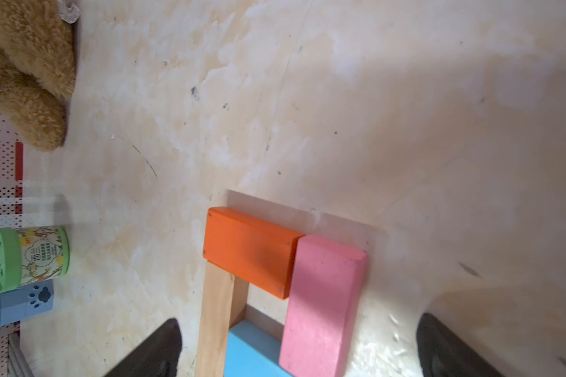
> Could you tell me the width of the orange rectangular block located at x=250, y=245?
3.1 centimetres
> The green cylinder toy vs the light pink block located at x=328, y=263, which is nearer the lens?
the light pink block
